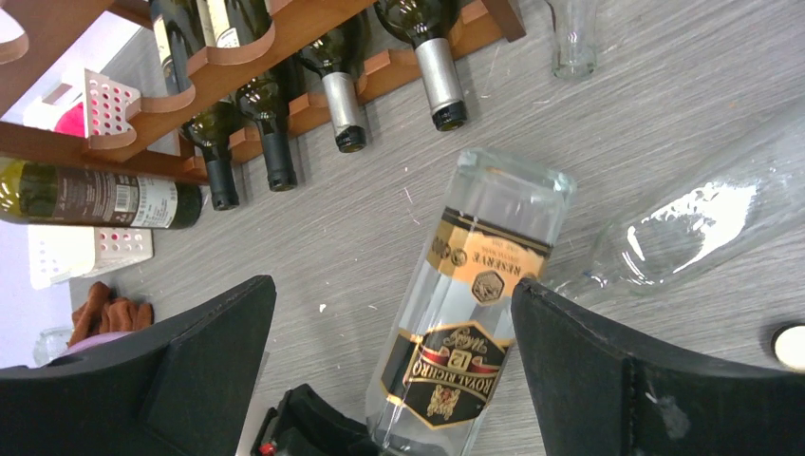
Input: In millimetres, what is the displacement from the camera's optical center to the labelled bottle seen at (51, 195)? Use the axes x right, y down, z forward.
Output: [-347, -38, 408]
